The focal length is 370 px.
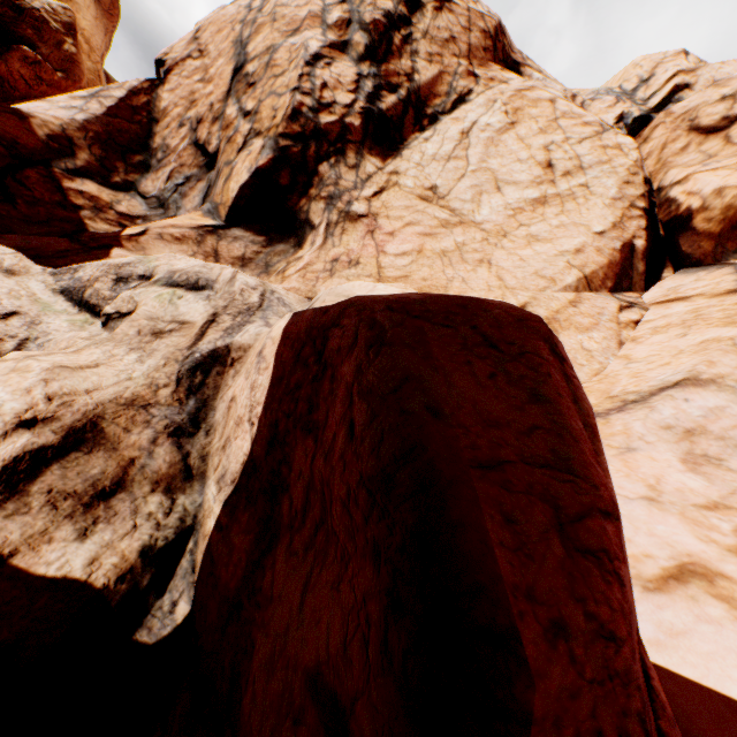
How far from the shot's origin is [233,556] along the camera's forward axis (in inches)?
105

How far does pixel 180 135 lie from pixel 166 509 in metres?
20.0

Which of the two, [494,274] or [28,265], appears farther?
[494,274]

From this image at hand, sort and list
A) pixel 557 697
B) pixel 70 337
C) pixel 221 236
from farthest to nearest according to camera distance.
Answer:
pixel 221 236 → pixel 70 337 → pixel 557 697

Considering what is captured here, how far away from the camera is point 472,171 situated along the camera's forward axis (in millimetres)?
14523

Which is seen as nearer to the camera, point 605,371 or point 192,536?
point 192,536

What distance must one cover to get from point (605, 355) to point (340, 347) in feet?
30.3

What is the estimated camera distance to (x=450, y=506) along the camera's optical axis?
1250mm

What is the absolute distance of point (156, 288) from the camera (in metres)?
5.72

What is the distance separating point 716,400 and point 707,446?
107cm

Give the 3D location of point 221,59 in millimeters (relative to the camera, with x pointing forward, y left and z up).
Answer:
(17500, 6973, 14684)

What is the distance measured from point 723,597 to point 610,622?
3.75 meters

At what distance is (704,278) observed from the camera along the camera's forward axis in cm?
1059

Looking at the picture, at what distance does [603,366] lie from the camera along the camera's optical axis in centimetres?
895

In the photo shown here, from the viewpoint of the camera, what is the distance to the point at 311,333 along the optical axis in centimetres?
288

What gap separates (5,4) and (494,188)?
48.9m

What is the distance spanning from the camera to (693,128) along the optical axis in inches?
571

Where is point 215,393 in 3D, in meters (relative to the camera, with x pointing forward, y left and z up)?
(4.35, 1.80, -0.29)

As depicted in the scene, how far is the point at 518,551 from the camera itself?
1.31 metres

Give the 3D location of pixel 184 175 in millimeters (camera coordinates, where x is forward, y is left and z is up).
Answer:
(16906, 8427, 8849)

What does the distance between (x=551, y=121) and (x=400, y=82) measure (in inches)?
256

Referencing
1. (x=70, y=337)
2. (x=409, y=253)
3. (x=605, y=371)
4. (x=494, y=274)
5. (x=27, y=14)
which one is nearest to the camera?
(x=70, y=337)

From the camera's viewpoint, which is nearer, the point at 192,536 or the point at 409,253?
the point at 192,536
